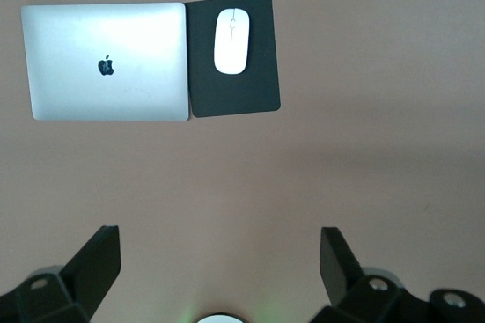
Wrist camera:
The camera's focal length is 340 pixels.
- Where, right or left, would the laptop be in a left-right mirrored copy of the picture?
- right
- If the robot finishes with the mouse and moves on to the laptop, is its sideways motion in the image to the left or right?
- left
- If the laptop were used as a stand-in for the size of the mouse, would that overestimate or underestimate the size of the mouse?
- overestimate
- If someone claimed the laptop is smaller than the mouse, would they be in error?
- yes
